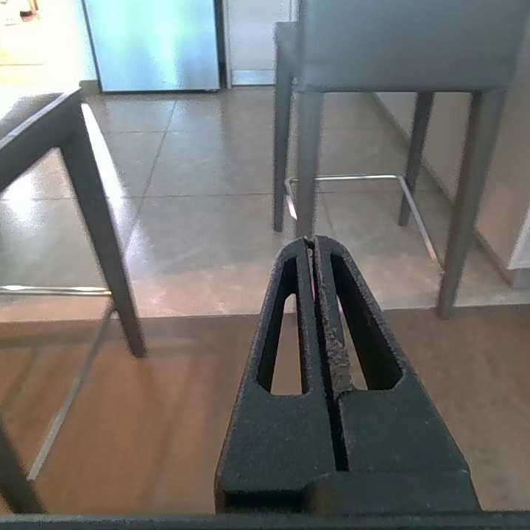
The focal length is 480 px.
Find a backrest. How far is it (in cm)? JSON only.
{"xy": [378, 45], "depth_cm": 77.2}
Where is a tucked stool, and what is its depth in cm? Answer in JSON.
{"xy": [424, 46], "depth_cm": 77.6}
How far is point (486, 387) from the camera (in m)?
0.979
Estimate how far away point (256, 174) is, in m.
1.750
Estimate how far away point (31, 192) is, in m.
1.620
